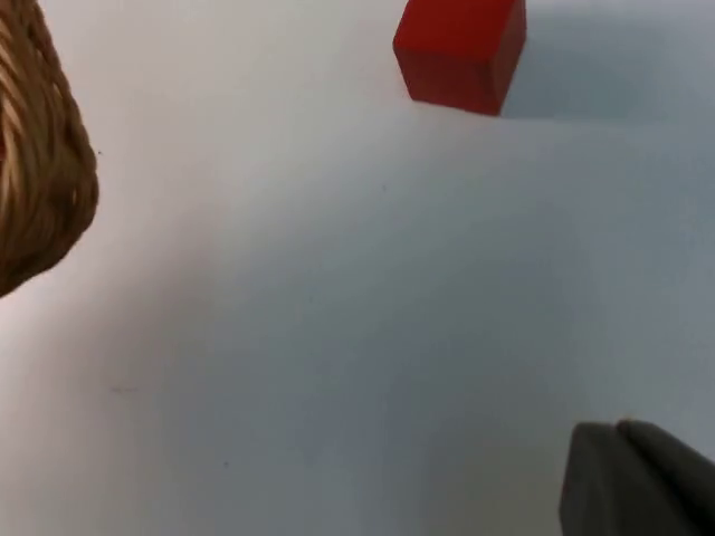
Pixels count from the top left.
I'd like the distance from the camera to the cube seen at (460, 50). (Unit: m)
Estimated at 0.314 m.
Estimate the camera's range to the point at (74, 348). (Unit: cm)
Roughly 38.2 cm.
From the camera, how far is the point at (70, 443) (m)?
Close to 0.365 m.
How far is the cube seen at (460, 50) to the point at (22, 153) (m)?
0.202 m or so.
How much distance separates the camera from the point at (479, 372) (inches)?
12.7 in from the camera.
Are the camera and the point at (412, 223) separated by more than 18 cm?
Yes
